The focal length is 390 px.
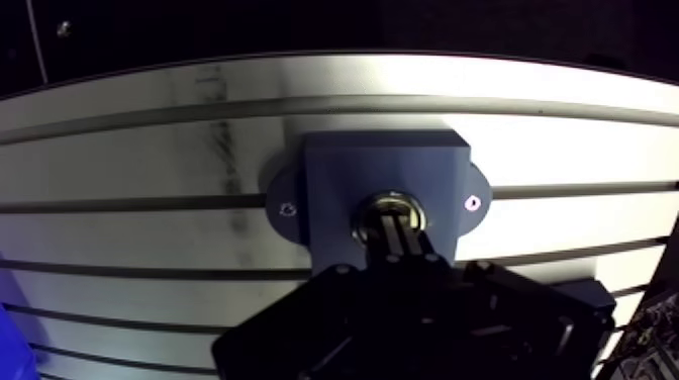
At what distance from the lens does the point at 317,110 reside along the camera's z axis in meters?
0.186

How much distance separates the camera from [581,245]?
0.727 ft

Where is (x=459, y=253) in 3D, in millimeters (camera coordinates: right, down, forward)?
(80, 35, 220)

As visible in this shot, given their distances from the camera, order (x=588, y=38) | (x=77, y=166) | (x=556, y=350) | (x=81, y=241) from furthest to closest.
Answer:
(x=81, y=241) → (x=77, y=166) → (x=588, y=38) → (x=556, y=350)

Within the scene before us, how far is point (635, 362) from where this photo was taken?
1.475 m

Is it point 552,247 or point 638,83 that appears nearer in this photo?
point 638,83

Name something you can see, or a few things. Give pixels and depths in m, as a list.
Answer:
- housing [344,172]: 0.171 m
- bearing [376,205]: 0.173 m

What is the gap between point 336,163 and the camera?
0.169 m

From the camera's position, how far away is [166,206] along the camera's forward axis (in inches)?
8.22

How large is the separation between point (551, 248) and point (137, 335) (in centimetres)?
30.0

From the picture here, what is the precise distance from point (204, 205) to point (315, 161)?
77 mm

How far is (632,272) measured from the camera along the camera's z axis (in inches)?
9.36

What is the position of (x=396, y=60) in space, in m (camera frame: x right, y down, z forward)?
(0.033, -0.062, 0.171)

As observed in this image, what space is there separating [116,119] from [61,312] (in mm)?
185

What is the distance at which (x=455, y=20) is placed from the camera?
0.540ft

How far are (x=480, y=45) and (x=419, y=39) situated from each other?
3.2cm

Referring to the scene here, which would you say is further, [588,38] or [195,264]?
[195,264]

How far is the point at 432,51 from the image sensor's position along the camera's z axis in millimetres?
172
